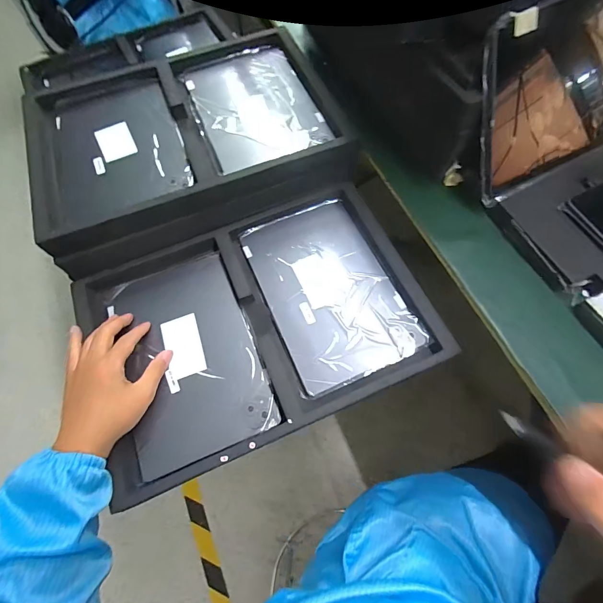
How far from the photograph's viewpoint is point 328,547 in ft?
1.737

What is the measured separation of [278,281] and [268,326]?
6.8 centimetres

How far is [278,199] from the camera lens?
0.524m

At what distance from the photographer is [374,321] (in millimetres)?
454

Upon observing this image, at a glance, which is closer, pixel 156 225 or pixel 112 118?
pixel 156 225

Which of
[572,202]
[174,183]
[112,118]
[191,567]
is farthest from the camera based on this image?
[191,567]

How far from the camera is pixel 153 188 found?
474mm

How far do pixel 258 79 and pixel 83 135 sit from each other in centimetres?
28.2

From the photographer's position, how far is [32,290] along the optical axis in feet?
3.967

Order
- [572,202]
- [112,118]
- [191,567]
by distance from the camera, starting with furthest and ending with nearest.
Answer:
[191,567], [112,118], [572,202]

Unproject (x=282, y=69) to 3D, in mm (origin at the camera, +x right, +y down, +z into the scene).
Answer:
(-31, -380, 561)

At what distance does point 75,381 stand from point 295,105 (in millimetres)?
483

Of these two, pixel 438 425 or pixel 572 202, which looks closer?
pixel 572 202

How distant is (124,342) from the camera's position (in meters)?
0.404

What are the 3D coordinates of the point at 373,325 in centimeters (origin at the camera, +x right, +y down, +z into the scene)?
(9.4, 3.2, 45.2)

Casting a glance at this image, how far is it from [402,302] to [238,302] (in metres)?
0.222

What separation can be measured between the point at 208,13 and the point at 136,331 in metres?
0.807

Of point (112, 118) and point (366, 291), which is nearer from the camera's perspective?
point (366, 291)

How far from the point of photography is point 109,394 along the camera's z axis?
379 millimetres

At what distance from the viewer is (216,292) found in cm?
47.5

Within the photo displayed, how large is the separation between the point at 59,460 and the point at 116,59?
0.870 meters

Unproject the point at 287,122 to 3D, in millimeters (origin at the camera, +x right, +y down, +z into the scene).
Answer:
(-20, -267, 512)

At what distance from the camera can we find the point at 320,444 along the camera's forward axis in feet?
3.378
